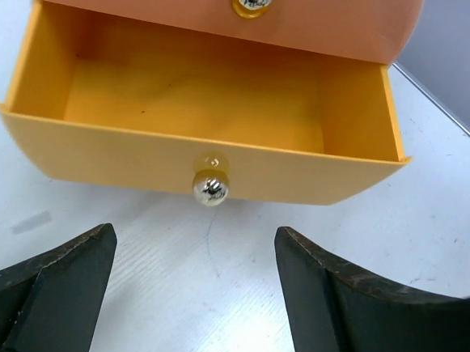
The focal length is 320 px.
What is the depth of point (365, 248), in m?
0.35
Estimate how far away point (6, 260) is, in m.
0.28
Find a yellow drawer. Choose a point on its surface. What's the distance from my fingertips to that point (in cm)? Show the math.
Where the fingertips would meet: pixel (193, 233), depth ≈ 14.9 cm
Yellow drawer: pixel (118, 101), depth ≈ 23.9 cm
Ahead = object depth - fingertip depth = 23.9 - 14.9 = 9.0 cm
Right of the fingertips ≈ -6.0 cm
Down from the fingertips ≈ -8.9 cm
Total distance = √(ahead² + right² + down²) = √(9.0² + (-6.0)² + (-8.9)²) = 14.0 cm
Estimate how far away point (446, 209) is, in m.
0.39
